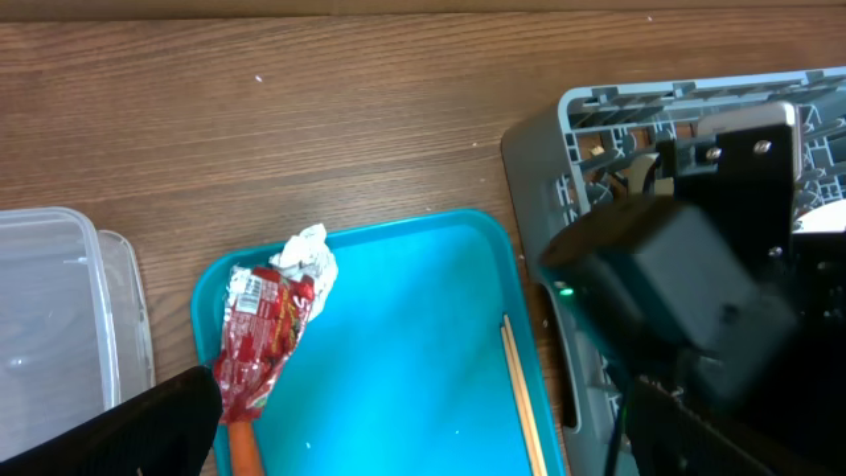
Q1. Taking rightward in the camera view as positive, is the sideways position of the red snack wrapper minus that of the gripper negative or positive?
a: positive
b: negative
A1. b: negative

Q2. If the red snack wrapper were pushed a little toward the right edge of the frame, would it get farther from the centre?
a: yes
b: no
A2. b: no

